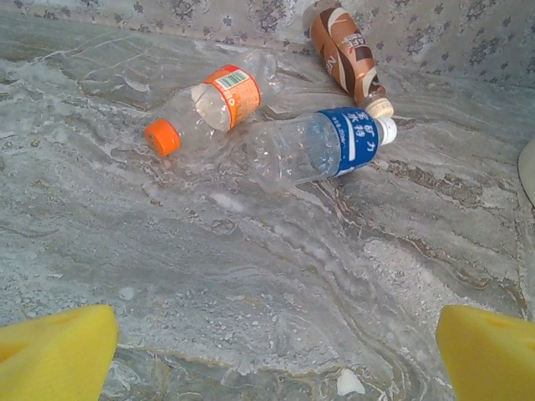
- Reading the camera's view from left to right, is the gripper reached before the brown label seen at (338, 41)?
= yes
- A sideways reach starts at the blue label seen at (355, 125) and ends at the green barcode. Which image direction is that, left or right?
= left
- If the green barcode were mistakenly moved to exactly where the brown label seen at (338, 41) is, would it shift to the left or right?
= right
